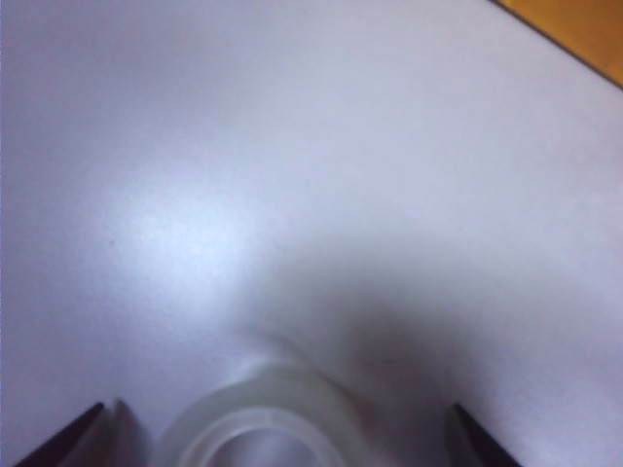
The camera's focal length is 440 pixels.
Depth to the spot at 567,121, please. Answer in cm.
11 cm.
Please estimate how far the spot at 369,75 lies from the spot at 232,49. Answer in cm.
4 cm.
Find the distance between the spot at 229,269 and the spot at 567,121. Answer in cm.
9 cm.
How distant is the spot at 603,23 from the spot at 70,184? Answer in cm.
13 cm.
